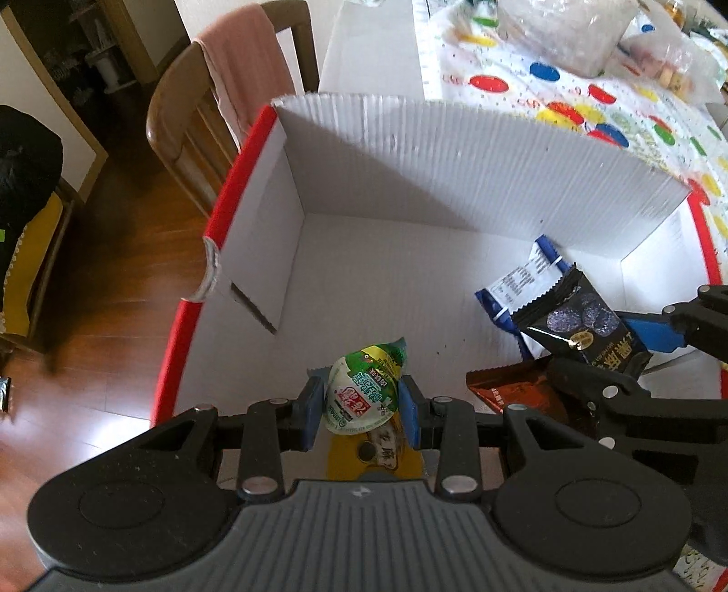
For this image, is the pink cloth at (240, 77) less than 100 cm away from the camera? yep
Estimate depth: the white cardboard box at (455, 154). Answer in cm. 18.1 cm
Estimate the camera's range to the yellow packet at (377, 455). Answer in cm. 16.0 cm
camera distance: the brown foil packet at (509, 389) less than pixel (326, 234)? yep
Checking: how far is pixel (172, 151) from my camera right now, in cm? 35.1 cm
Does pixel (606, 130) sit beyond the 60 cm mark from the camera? nope
